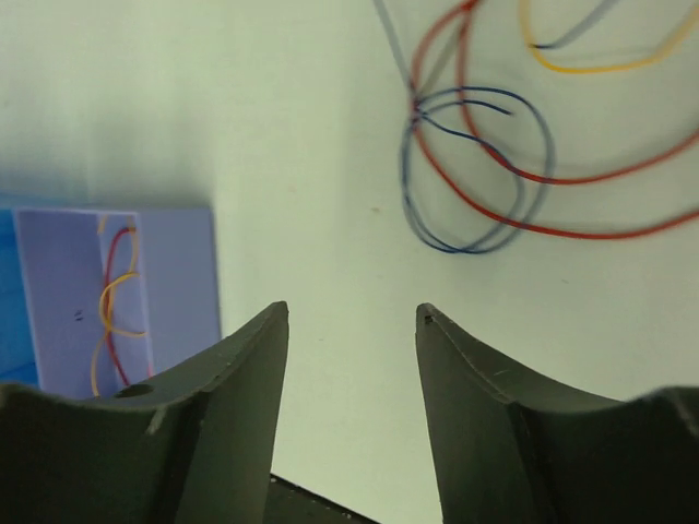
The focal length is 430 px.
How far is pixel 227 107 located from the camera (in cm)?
33.6

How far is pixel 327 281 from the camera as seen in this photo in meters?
0.32

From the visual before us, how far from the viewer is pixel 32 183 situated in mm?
482

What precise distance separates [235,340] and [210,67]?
0.990 ft

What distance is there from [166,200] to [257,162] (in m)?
0.11

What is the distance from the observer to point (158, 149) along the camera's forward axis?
379 mm

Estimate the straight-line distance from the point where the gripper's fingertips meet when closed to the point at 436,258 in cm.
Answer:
14.2

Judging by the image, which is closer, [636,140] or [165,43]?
[636,140]

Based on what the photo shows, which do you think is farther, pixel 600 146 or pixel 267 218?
pixel 267 218

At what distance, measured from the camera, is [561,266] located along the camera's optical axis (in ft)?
0.80

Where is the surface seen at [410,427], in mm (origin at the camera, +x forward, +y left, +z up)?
(310, -41, -118)

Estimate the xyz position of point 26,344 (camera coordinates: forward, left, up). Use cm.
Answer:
(40.3, 31.3, -7.6)

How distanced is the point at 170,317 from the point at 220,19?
23.4cm

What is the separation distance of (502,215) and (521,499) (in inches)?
8.40

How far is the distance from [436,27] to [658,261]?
0.18m

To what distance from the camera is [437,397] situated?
0.11 metres

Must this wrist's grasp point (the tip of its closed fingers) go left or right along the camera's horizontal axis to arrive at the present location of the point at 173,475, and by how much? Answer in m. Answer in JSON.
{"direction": "left", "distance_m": 0.024}

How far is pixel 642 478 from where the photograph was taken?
37 mm

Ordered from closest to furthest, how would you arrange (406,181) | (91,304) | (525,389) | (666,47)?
(525,389)
(666,47)
(406,181)
(91,304)

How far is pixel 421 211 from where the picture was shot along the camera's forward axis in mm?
279

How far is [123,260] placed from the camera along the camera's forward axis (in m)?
0.42

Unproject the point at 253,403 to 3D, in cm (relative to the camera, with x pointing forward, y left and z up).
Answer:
(9.8, 2.3, -3.2)

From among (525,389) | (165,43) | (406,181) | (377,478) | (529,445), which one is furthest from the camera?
(165,43)

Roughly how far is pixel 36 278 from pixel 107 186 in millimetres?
108

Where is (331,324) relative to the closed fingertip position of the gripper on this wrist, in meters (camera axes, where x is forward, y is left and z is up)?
(0.176, 0.016, -0.029)

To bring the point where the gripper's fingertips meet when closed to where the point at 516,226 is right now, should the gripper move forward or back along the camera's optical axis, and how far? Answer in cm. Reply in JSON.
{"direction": "forward", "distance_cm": 10.3}
